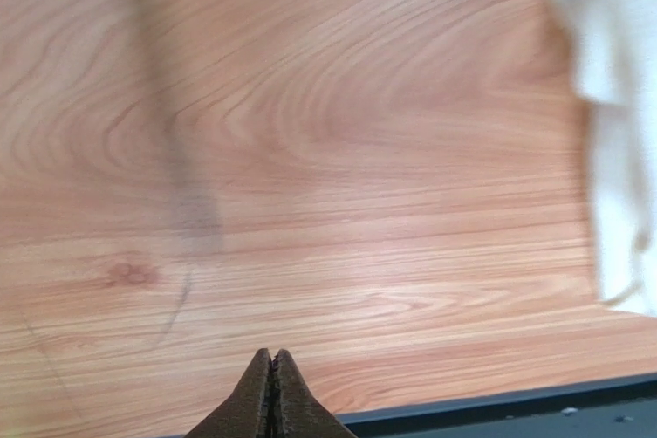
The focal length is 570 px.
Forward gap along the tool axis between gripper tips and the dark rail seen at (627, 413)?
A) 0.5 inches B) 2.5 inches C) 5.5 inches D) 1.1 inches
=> B
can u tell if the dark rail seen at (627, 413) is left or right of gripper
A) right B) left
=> A
